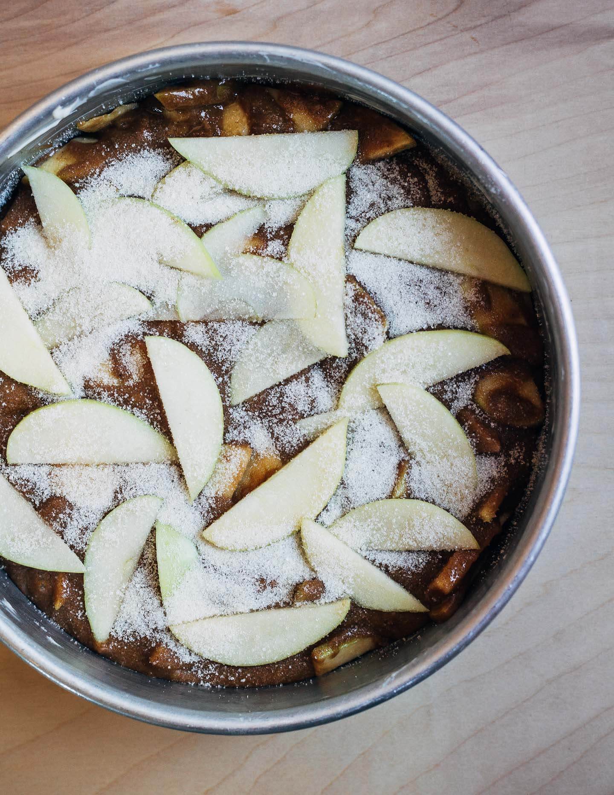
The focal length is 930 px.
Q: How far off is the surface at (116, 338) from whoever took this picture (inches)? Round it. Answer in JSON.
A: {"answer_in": 14}
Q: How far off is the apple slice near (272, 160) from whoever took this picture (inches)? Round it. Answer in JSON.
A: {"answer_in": 14}
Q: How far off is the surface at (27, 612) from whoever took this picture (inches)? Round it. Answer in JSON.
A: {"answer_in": 15}
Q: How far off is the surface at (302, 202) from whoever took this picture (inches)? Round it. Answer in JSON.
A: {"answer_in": 14}
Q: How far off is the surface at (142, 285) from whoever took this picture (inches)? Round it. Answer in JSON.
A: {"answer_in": 14}
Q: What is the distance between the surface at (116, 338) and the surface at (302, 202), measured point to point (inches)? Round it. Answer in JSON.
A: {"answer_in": 4}
